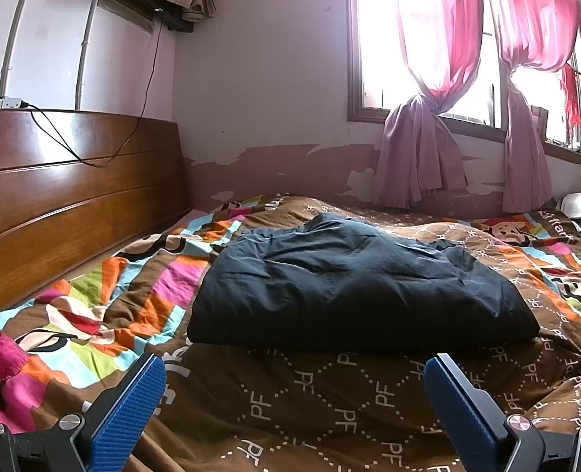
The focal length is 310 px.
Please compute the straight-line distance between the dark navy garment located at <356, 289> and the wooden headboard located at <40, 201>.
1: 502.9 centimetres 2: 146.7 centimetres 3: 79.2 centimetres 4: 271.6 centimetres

3

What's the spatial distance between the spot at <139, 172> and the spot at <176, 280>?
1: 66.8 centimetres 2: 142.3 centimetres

1

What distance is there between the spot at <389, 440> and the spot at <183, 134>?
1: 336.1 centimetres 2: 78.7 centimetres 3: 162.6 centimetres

3

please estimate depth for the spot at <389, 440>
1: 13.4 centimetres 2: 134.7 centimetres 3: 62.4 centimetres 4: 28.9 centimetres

4

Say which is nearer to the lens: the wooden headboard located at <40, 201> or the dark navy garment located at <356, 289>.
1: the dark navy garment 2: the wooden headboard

1

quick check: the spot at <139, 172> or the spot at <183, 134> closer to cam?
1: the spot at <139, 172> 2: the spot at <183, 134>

1

